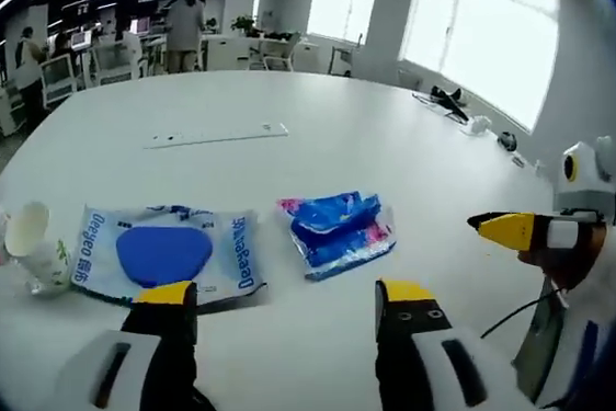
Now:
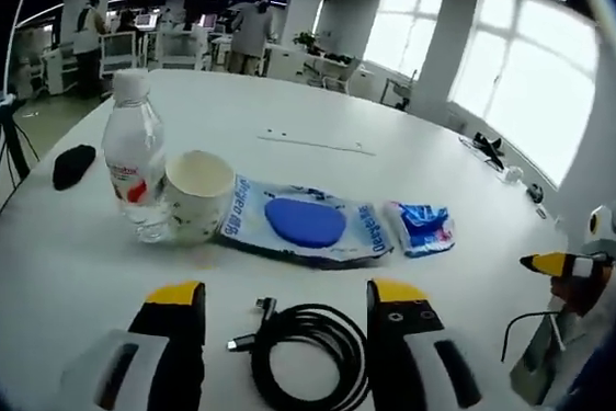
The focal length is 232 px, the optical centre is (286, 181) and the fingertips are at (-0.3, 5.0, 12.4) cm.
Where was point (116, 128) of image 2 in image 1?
out of view
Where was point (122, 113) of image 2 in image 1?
out of view
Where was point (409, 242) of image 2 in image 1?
[307, 261]
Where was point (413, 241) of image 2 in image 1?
[319, 257]
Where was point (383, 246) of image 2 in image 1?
[251, 280]
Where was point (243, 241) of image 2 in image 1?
[90, 289]
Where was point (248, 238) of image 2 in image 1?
[96, 285]
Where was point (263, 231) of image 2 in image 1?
[114, 274]
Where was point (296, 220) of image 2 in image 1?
[147, 256]
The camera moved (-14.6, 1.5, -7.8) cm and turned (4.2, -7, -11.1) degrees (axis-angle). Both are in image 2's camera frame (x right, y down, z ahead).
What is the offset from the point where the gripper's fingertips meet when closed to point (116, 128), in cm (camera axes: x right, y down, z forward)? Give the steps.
In image 1: out of view, so can't triangulate
Depth by eye ≈ 14.2 cm
Right of the camera ≈ -13.3 cm
Down from the camera ≈ -4.1 cm
From the fingertips = (right, down, depth) − fingertips = (-13.3, -4.1, 14.2) − (-0.3, 5.0, 12.4) = (-13.0, -9.1, 1.8) cm
Between the fingers? no
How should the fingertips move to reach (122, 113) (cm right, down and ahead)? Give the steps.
In image 1: out of view, so can't triangulate
Depth by eye ≈ 13.9 cm
Right of the camera ≈ -12.6 cm
Down from the camera ≈ -5.2 cm
From the fingertips = (right, down, depth) − fingertips = (-12.6, -5.2, 13.9) − (-0.3, 5.0, 12.4) = (-12.3, -10.2, 1.5) cm
Between the fingers? no
